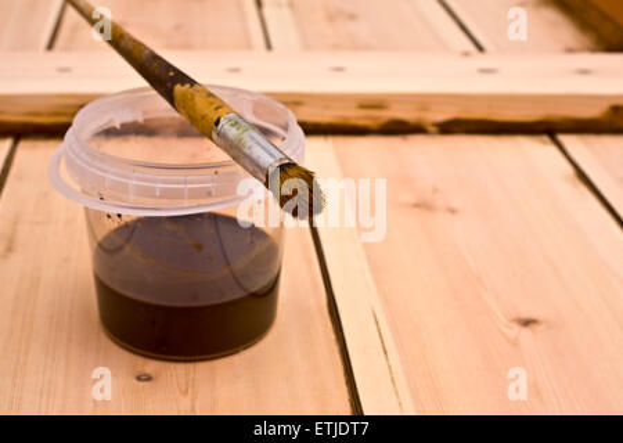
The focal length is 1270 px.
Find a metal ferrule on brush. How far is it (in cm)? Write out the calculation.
Pixel: (248, 147)
Endpoints: (219, 122), (274, 168)
Apparent size = sqrt((274 - 219)**2 + (168 - 122)**2) = 72 px
Physical size ~ 2.9 cm
Distance = focal length * physical size / apparent size = 1270 * 2.9 / 72 = 51.2 cm
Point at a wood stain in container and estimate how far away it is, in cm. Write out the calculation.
Pixel: (187, 285)
Endpoints: (96, 287), (277, 284)
Apparent size = sqrt((277 - 96)**2 + (287 - 284)**2) = 181 px
Physical size ~ 8.3 cm
Distance = focal length * physical size / apparent size = 1270 * 8.3 / 181 = 58.2 cm
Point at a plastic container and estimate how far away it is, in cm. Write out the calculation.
Pixel: (173, 224)
Endpoints: (132, 92), (215, 355)
Apparent size = sqrt((215 - 132)**2 + (355 - 92)**2) = 276 px
Physical size ~ 12.7 cm
Distance = focal length * physical size / apparent size = 1270 * 12.7 / 276 = 58.4 cm
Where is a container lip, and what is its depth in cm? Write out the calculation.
Pixel: (157, 176)
Endpoints: (49, 170), (303, 143)
Apparent size = sqrt((303 - 49)**2 + (170 - 143)**2) = 255 px
Physical size ~ 11.2 cm
Distance = focal length * physical size / apparent size = 1270 * 11.2 / 255 = 55.8 cm
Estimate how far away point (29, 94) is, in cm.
78.4
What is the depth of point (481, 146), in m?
0.821
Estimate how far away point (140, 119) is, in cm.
64.3
